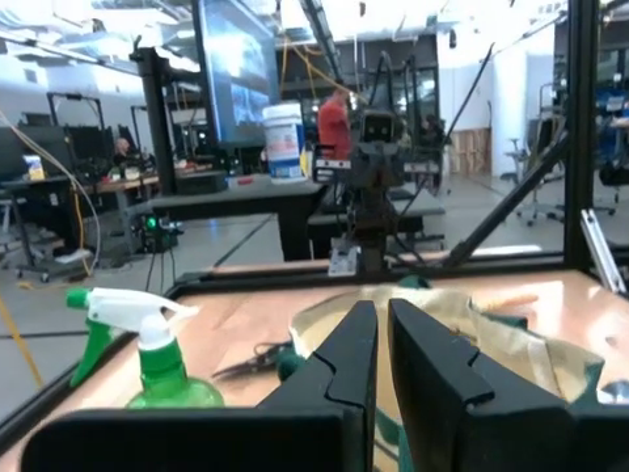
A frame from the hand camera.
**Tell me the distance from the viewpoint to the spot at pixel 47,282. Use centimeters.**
418.4 cm

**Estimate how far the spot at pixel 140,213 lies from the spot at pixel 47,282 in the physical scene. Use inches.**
44.4 in

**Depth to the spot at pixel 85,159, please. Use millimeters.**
4626 mm

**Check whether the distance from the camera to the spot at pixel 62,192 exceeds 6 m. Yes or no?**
no

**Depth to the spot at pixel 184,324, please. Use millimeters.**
662 mm

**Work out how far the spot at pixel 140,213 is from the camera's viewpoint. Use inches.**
188.6 in

